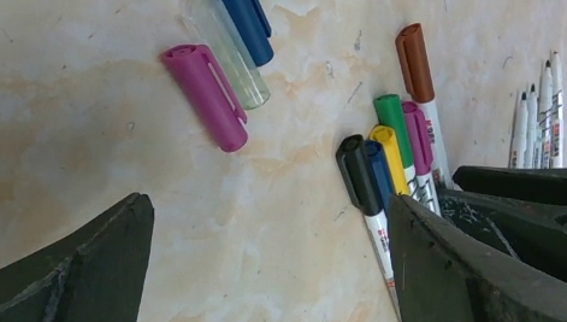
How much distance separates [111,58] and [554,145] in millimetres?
428

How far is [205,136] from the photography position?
18.6cm

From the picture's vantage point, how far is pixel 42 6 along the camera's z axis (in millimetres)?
139

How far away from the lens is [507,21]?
376mm

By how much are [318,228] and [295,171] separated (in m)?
0.032

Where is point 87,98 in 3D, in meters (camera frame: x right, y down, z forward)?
(-0.058, -0.019, 0.152)

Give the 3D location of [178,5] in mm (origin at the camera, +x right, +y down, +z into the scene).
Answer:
(-35, -52, 171)

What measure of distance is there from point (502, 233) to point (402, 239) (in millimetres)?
169

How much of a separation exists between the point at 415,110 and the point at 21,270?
0.218m

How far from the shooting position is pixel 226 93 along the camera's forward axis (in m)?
0.180

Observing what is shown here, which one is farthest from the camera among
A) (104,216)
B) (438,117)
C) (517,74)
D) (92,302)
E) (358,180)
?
(517,74)

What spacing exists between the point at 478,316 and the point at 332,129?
0.158 m

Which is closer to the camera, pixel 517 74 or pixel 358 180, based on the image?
pixel 358 180

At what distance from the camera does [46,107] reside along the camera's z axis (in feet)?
0.470

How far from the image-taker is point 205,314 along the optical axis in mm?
195

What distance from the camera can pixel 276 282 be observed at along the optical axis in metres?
0.222

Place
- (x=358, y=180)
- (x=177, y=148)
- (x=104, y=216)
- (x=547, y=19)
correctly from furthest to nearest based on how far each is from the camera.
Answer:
(x=547, y=19) > (x=358, y=180) > (x=177, y=148) > (x=104, y=216)

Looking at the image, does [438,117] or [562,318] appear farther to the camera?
[438,117]

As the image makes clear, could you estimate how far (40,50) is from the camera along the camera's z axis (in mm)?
140

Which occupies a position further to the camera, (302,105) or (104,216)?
(302,105)

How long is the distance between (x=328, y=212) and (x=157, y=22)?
0.120 meters

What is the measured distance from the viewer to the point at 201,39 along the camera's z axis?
175 millimetres

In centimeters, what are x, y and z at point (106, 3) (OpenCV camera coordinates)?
(-5.3, -4.7, 15.2)
